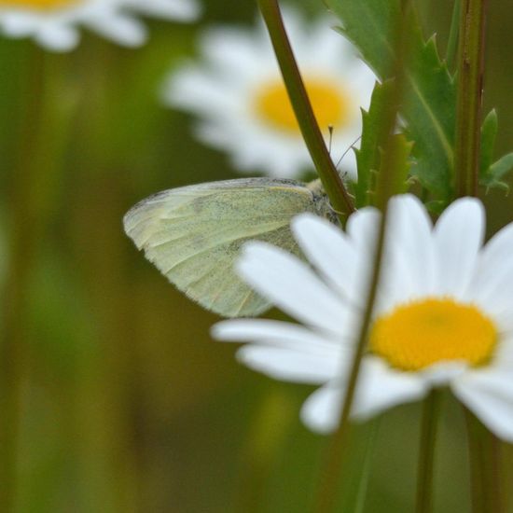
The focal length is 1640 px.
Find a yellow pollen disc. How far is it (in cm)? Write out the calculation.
Location: (433, 334)
Edges: (370, 337), (496, 332)
Span in the image = sqrt((496 - 370)^2 + (337 - 332)^2) = 126 px
Physical span: about 1.7 cm
Depth = focal length * physical span / span in the image = 1640 * 1.7 / 126 = 22.1 cm
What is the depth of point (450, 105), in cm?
23.3
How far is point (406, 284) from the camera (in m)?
0.232
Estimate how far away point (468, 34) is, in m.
0.218
